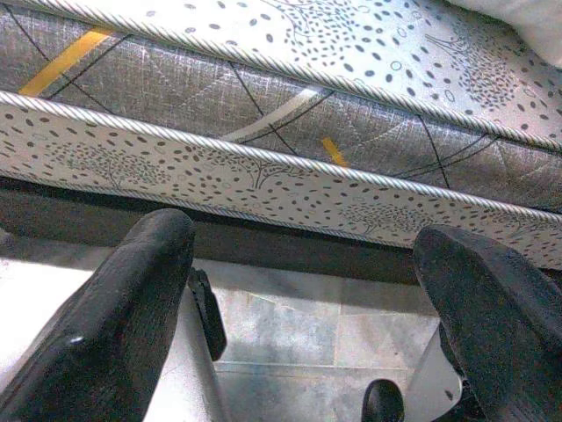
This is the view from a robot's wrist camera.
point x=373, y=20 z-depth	29.2 centimetres.
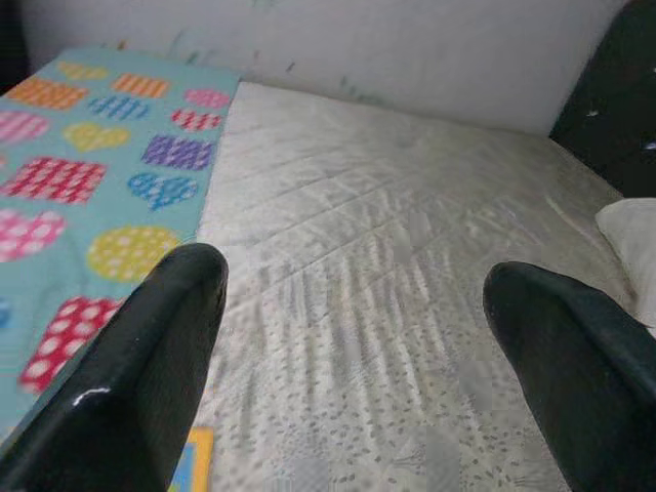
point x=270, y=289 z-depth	64.5 centimetres.
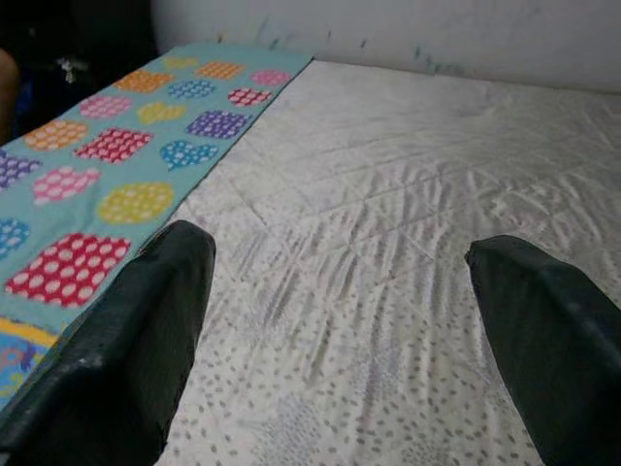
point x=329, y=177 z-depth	82.2 centimetres.
